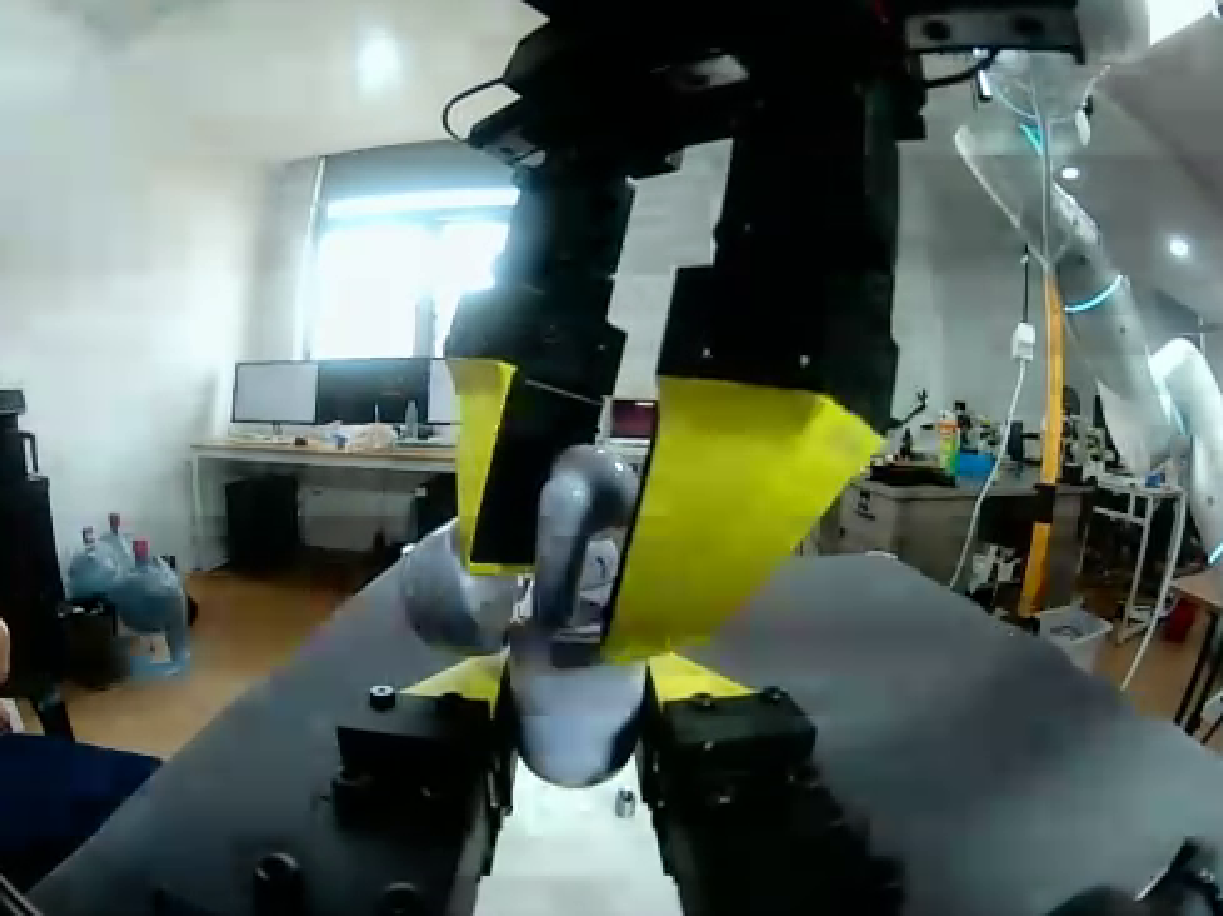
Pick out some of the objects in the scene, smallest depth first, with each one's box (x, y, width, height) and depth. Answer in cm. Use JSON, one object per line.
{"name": "blue water jug", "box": [110, 541, 80, 135], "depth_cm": 129.0}
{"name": "blue box", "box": [958, 453, 37, 28], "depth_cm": 159.3}
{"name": "white desk", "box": [190, 438, 458, 130], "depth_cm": 210.3}
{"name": "black computer tower", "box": [413, 476, 45, 62], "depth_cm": 220.2}
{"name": "computer monitor", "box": [230, 360, 88, 65], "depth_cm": 245.9}
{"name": "computer monitor", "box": [315, 358, 115, 67], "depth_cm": 248.3}
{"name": "computer monitor", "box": [428, 358, 32, 67], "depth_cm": 250.4}
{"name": "computer monitor", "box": [610, 398, 48, 42], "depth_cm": 259.2}
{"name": "black computer tower", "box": [225, 476, 75, 97], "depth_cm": 260.9}

